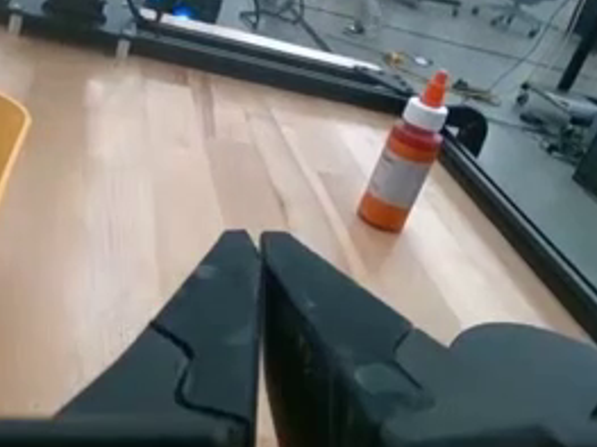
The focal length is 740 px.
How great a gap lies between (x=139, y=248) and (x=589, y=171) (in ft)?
10.19

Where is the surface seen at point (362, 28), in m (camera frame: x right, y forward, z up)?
(0.303, 3.647, 0.965)

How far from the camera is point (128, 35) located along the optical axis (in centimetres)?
70.1

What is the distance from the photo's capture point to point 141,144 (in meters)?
0.55

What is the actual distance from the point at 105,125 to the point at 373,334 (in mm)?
508

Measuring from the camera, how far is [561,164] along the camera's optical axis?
11.439ft

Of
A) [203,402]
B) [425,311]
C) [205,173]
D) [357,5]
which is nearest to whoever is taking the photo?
[203,402]

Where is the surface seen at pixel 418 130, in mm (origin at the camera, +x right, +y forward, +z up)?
(81, 528, 66)

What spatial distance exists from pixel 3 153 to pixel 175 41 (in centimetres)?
41.1

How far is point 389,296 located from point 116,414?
1.398 feet

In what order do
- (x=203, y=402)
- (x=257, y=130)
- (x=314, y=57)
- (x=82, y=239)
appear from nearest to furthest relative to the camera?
(x=203, y=402)
(x=82, y=239)
(x=257, y=130)
(x=314, y=57)

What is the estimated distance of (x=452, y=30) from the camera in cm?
376.3

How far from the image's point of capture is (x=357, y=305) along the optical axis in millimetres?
83

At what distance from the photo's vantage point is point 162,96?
644 mm

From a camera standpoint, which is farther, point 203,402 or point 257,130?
point 257,130

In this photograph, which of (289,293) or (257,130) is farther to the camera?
(257,130)

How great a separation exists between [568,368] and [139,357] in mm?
392

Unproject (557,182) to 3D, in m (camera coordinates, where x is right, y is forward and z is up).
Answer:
(1.043, 3.240, 0.179)

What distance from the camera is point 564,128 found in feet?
12.09

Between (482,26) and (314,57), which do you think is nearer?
(314,57)

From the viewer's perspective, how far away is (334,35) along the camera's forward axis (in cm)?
350.1

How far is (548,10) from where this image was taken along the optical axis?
12.609ft

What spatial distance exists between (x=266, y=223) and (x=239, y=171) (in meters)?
0.07
